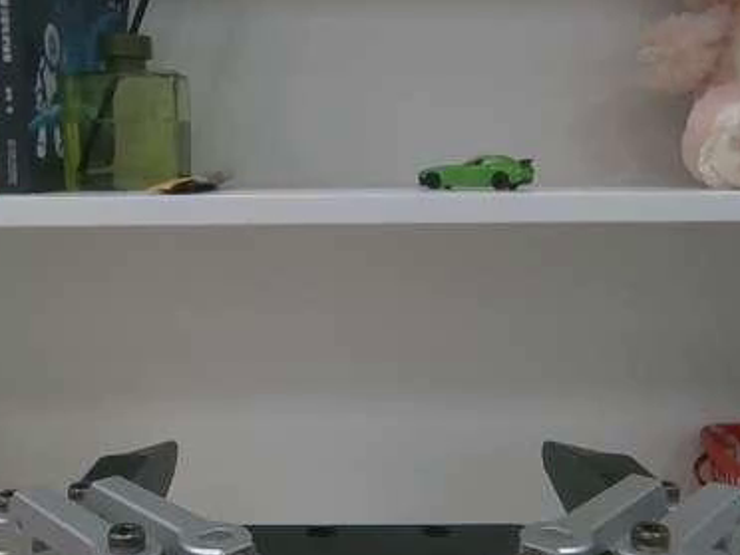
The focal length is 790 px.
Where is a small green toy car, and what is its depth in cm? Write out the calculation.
Position in the image: (492, 172)
Opposite edges: (420, 173), (534, 173)
Apparent span = 534 - 420 = 114 px
Actual span ≈ 8.0 cm
Distance = focal length × actual span / apparent span = 790 × 8.0 / 114 = 55.4 cm
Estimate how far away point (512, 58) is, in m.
0.704
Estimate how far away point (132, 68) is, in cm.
58.9
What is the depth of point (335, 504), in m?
0.762
